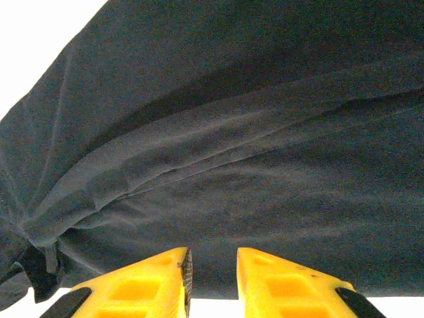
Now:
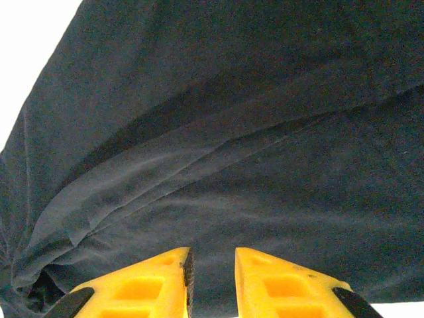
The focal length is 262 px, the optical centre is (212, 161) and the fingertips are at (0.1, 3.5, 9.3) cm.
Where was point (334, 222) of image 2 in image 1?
out of view
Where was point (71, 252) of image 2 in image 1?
[92, 217]
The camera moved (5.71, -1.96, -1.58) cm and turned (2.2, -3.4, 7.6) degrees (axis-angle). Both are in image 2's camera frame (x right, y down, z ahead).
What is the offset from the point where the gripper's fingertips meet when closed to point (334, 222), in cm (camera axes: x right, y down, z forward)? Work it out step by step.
In image 1: out of view, so can't triangulate
Depth by eye: about 13.3 cm
Right of the camera = (x - centre x) * depth / focal length = (334 - 212) * 13.3 / 262 = 6.2 cm
Down from the camera = (y - centre y) * depth / focal length = (222 - 161) * 13.3 / 262 = 3.1 cm
Offset = (right, down, depth) - fingertips = (6.2, 3.1, 13.3) - (0.1, 3.5, 9.3) = (6.1, -0.4, 4.0) cm
Would closing now pinch that exact spot? no
